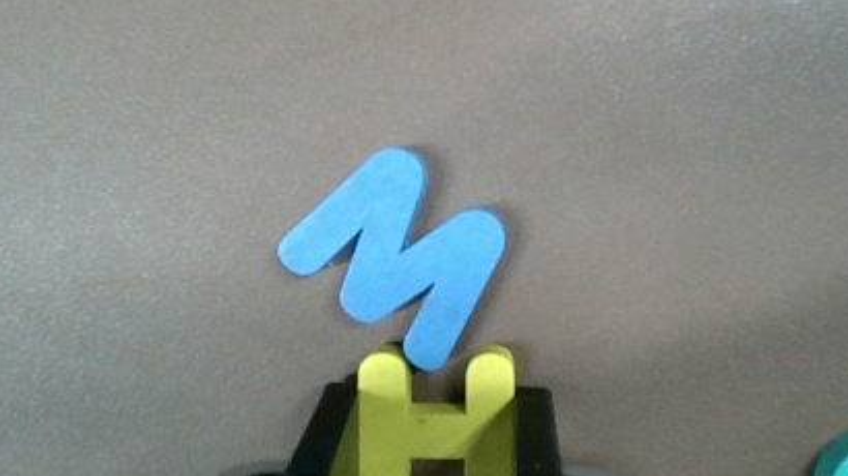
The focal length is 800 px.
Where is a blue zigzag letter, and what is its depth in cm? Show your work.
Position in the image: (367, 216)
Endpoints: (329, 195), (474, 304)
Apparent size = √((474 − 329)² + (304 − 195)²) = 181 px
Real size ≈ 3.4 cm
Depth = focal length × real size / apparent size = 800 × 3.4 / 181 = 15.0 cm
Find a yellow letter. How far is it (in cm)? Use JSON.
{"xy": [404, 429], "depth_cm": 14.8}
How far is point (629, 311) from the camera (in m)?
0.157
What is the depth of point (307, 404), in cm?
15.8
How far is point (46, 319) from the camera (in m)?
0.159
